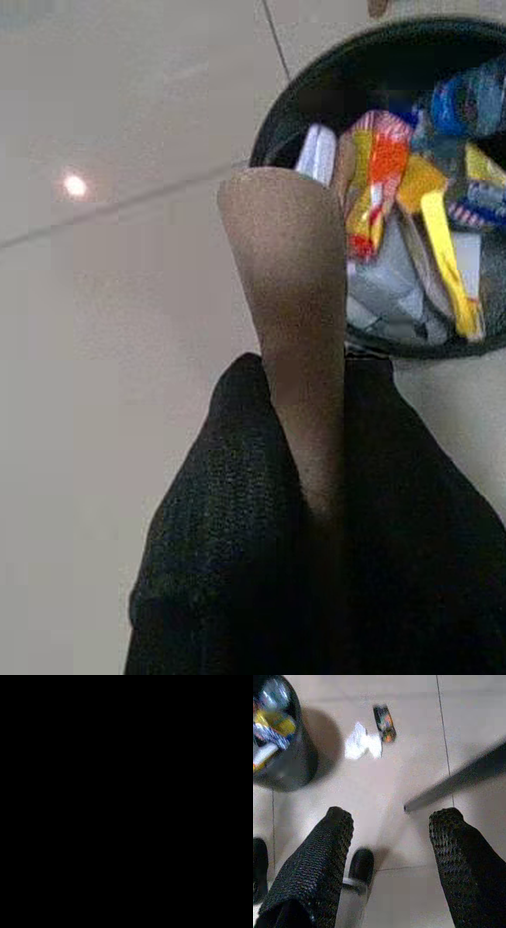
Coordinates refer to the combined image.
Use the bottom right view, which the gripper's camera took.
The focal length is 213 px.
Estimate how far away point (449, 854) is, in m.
0.08
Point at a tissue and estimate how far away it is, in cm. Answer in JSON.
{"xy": [362, 743], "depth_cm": 63.4}
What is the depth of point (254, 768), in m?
0.46
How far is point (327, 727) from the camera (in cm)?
63.9
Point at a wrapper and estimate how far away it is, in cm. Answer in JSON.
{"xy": [385, 723], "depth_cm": 63.3}
